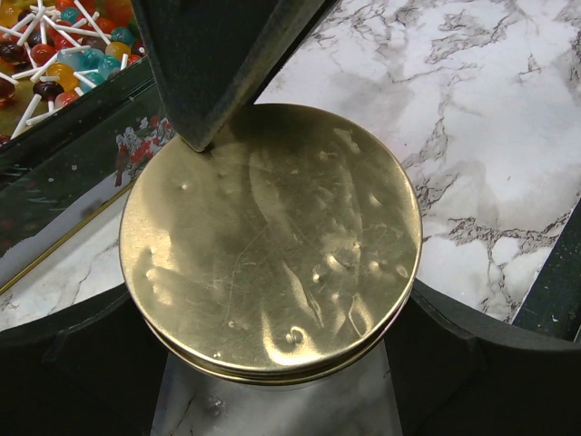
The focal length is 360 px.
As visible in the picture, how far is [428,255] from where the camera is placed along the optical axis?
0.535 ft

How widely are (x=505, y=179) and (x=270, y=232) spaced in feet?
0.497

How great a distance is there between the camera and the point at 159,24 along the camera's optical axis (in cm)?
8.1

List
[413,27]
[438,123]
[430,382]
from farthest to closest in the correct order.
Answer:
[413,27]
[438,123]
[430,382]

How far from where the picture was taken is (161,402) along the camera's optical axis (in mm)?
132

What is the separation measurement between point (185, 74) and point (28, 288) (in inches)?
5.09

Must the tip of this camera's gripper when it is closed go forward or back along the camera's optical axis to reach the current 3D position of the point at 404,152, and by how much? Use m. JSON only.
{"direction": "forward", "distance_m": 0.045}

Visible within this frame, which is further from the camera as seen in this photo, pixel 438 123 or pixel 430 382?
pixel 438 123

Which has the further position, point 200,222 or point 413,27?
point 413,27

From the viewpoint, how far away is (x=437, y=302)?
0.314ft

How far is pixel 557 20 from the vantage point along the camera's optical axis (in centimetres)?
26.1

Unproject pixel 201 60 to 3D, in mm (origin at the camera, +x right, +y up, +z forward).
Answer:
(-22, 38, 83)

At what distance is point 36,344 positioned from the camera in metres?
0.065

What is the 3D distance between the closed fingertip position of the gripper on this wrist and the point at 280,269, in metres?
0.061

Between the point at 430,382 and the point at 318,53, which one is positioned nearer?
the point at 430,382

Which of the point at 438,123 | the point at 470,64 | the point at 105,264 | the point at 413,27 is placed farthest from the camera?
the point at 413,27

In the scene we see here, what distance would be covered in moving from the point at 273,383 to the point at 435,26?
10.67 inches

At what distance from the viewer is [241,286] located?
0.284 ft

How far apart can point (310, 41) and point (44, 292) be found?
0.714 ft

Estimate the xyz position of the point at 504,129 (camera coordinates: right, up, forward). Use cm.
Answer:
(12.2, 5.4, 20.4)

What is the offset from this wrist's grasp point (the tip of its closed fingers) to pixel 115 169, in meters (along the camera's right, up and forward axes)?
(-0.077, 0.044, 0.018)

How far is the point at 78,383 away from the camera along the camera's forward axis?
0.077m

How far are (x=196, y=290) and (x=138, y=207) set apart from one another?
3.0 centimetres

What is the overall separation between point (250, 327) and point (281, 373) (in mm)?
12

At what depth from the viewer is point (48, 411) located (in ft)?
0.227

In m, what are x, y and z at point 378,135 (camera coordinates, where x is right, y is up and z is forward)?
(0.048, 0.049, 0.200)

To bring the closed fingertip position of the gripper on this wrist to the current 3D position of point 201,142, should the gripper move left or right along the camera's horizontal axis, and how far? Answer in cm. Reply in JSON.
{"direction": "left", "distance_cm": 1.9}
